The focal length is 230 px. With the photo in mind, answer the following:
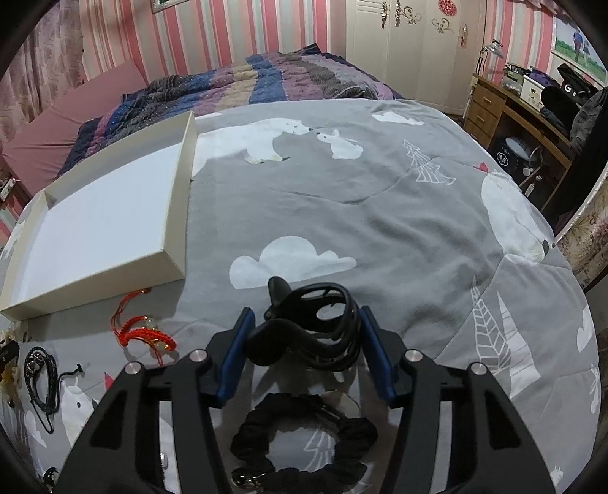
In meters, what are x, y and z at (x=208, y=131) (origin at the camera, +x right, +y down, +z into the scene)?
(-0.132, -0.162, 0.271)

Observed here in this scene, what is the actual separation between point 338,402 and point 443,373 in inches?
2.18

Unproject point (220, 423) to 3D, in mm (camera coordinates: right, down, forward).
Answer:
(-45, 94, 95)

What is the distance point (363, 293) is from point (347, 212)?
6.6 centimetres

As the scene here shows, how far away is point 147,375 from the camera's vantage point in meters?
0.061

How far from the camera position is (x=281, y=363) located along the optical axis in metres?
0.116

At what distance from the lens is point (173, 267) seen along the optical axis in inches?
5.24

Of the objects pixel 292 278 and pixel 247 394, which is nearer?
pixel 247 394

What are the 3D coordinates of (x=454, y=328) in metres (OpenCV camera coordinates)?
(0.095, 0.050, 0.121)

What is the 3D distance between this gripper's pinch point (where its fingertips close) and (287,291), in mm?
23

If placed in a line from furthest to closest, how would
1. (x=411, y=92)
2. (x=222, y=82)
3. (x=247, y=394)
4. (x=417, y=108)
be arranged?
1. (x=411, y=92)
2. (x=222, y=82)
3. (x=417, y=108)
4. (x=247, y=394)

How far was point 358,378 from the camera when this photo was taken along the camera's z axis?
0.110m

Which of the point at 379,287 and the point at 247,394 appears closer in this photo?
the point at 247,394

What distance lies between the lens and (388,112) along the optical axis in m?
0.286

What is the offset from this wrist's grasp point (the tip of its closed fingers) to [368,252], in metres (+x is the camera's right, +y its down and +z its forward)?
(0.042, -0.035, 0.025)

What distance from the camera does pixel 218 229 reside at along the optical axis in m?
0.171

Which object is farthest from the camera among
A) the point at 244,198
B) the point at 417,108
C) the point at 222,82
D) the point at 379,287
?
the point at 222,82

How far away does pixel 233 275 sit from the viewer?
0.148m

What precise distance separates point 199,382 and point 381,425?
0.095 meters

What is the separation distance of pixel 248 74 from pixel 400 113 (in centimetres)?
136.8

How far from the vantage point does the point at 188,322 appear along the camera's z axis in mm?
129

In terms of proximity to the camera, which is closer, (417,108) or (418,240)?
(418,240)

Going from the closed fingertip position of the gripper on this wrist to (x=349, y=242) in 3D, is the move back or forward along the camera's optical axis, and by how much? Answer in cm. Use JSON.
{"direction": "forward", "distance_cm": 3.0}

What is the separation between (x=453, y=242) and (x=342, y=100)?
0.286 meters

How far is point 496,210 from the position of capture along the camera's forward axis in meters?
0.175

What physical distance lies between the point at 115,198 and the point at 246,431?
27.1cm

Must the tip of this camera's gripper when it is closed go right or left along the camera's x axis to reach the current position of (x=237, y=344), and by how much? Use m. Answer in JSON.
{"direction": "left", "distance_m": 0.028}
